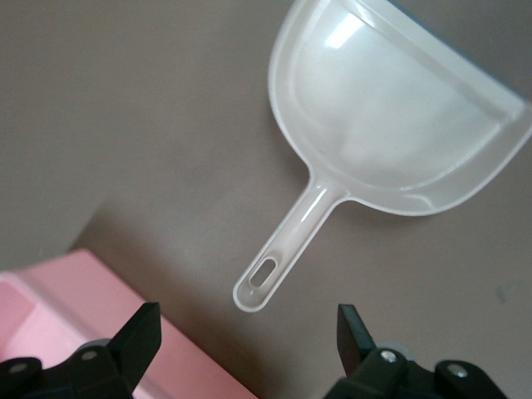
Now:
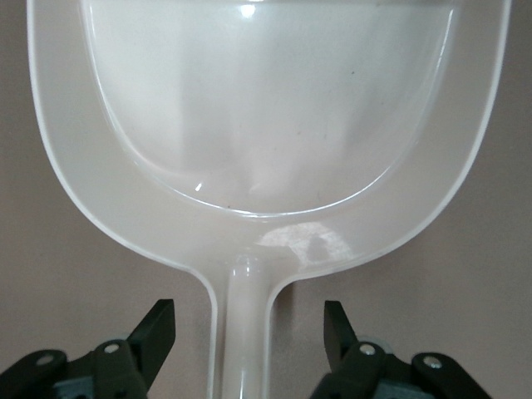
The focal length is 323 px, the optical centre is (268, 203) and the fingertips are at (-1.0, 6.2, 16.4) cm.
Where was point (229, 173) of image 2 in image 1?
[334, 133]
